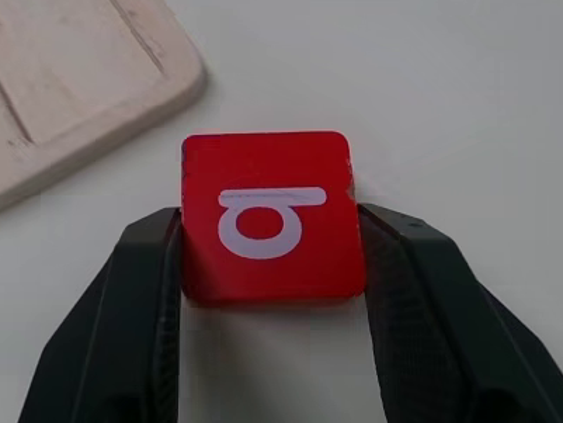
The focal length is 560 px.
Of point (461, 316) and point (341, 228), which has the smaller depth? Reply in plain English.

point (461, 316)

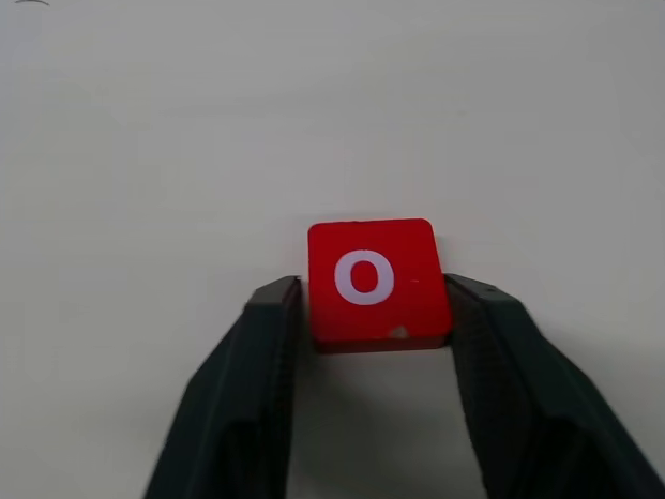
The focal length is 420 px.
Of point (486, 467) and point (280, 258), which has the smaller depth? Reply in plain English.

point (486, 467)

